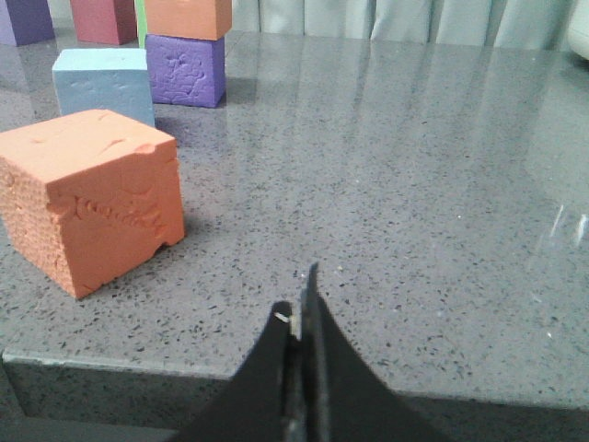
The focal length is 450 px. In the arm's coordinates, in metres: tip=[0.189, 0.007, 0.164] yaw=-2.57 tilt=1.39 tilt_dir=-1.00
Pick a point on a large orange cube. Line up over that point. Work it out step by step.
Large orange cube: pixel (93, 197)
Spot straight below the gripper: below the picture
Error right in the picture ≈ -0.087 m
Error up in the picture ≈ 0.083 m
Picture right, in the arm's axes = (cos(yaw), sin(yaw)) = (cos(-2.57), sin(-2.57)) = (-0.841, -0.541)
Picture up, in the arm's axes = (-sin(yaw), cos(yaw)) = (0.541, -0.841)
Move = error right × picture right + error up × picture up = -0.087 × (-0.841, -0.541) + 0.083 × (0.541, -0.841) = (0.118, -0.023) m
Target = tip + move = (0.189, 0.007) + (0.118, -0.023) = (0.307, -0.016) m
Length of the move = √(0.118² + (-0.023)²) = 0.120 m
Already lined up (within 0.02 m)? 0.120 ≥ 0.02, so no
